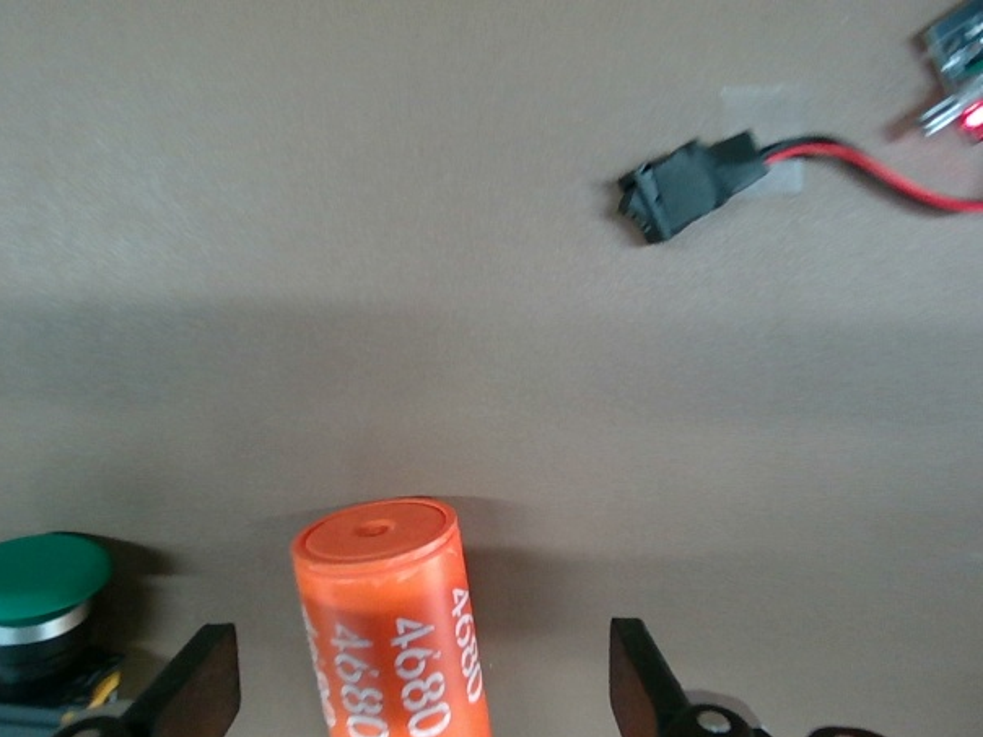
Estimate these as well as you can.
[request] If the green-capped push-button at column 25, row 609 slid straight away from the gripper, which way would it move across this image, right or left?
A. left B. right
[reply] A
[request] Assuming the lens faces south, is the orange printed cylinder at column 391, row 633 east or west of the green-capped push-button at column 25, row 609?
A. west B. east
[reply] A
